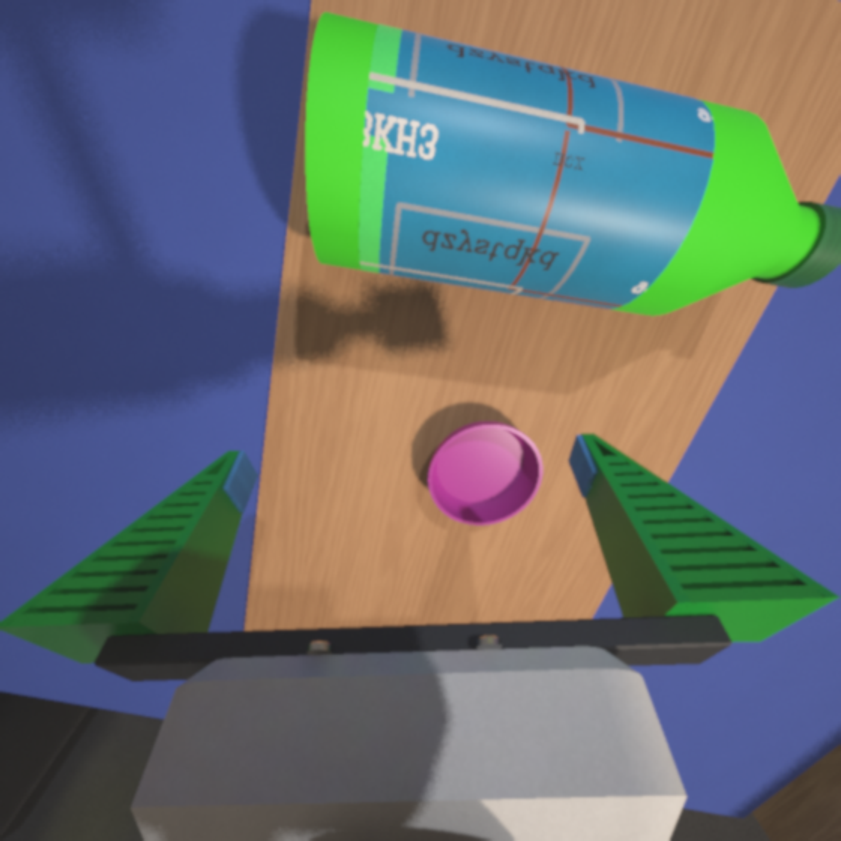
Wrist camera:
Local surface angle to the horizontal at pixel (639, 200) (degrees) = 6
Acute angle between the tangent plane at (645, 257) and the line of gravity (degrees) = 62
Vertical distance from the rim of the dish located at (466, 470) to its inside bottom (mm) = 13
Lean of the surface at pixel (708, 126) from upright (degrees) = 55
